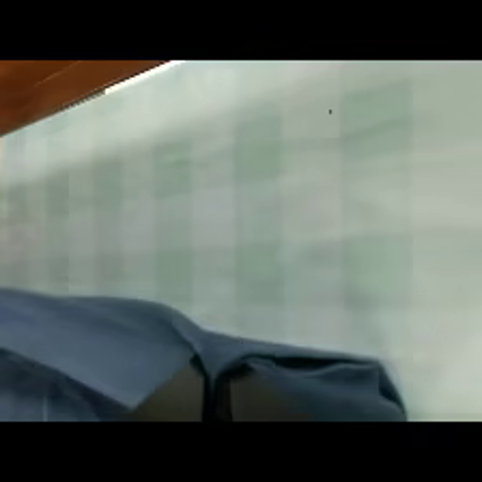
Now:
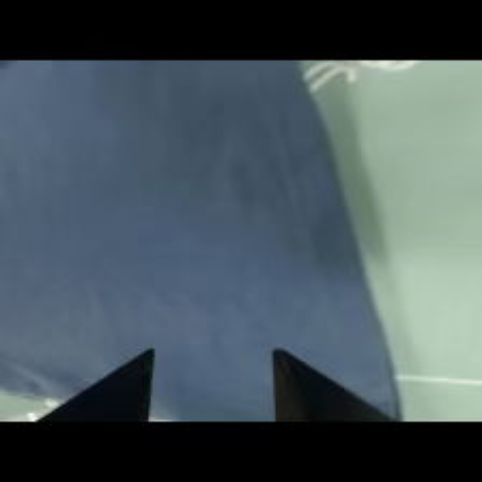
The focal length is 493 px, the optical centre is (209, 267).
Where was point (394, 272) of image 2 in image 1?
out of view
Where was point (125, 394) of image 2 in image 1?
on the gripper
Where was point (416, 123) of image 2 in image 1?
out of view
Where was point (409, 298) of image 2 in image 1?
out of view
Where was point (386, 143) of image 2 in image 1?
out of view
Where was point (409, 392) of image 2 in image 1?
out of view
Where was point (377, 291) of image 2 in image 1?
out of view
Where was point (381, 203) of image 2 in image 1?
out of view
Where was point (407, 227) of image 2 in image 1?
out of view
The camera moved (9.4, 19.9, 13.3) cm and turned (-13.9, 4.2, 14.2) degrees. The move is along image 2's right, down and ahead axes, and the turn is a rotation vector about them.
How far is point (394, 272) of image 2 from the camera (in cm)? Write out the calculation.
In image 1: out of view, so can't triangulate
Depth by eye ≈ 18.6 cm
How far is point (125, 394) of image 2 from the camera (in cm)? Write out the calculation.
In image 1: it moves with the camera, so can't triangulate
Depth by eye ≈ 14.9 cm
